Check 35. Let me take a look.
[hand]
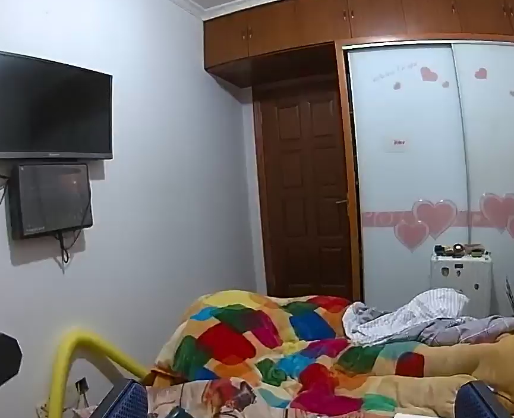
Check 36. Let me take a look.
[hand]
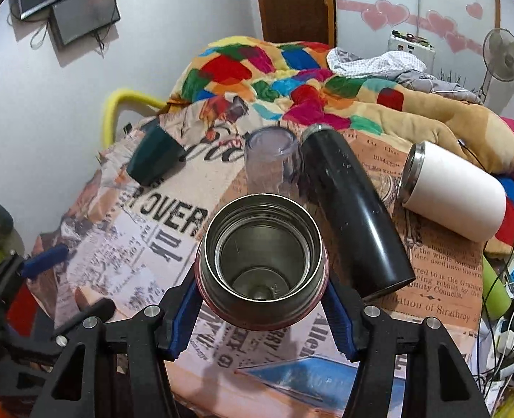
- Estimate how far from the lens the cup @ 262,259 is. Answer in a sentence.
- It's roughly 0.11m from the lens.
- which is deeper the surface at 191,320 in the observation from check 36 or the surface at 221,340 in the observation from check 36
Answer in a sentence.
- The surface at 221,340 in the observation from check 36 is more distant.
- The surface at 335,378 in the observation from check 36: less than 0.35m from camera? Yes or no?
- yes
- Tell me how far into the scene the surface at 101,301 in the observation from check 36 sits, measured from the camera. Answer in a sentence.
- It's roughly 0.11m from the lens.
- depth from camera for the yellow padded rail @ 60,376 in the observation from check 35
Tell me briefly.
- Maybe 1.27m.
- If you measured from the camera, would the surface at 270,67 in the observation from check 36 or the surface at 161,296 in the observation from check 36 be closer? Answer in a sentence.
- Pretty sure it's the surface at 161,296 in the observation from check 36.
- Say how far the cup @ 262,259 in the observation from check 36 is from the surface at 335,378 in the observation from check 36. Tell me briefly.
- Somewhere around 0.15m.
